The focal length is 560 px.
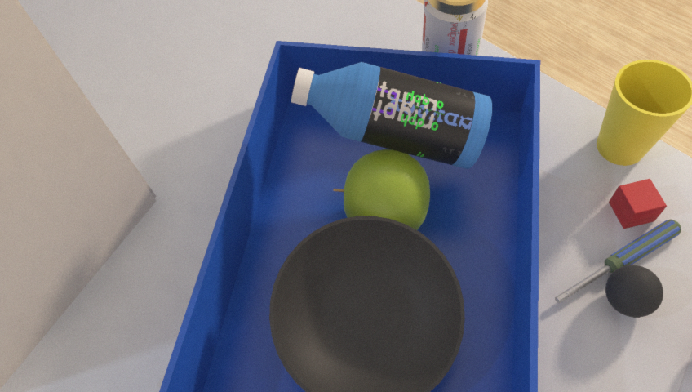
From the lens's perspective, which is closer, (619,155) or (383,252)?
(383,252)

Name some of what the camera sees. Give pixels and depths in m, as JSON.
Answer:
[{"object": "bottle", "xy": [399, 112], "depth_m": 0.460}, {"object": "bowl", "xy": [366, 309], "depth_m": 0.478}, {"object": "ball", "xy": [634, 291], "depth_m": 0.448}, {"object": "screwdriver", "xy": [629, 254], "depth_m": 0.490}]

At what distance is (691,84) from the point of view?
0.491 meters

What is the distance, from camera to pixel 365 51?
0.558 metres

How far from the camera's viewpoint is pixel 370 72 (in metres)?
0.466

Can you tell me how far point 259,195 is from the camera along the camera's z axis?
562 mm

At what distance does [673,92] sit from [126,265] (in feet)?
1.753

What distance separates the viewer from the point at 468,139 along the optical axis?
1.533 ft

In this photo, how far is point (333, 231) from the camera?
1.541 feet

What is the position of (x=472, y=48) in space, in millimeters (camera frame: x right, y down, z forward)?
(128, -149, 571)

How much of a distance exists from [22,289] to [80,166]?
112 millimetres

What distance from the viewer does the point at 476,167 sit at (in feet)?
1.847

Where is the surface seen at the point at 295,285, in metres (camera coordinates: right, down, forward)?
(-0.042, 0.074, 0.468)

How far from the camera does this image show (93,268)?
1.751 ft

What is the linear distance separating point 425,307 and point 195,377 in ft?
0.641

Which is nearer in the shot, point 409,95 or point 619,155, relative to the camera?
point 409,95

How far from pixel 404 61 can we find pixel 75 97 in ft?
0.985
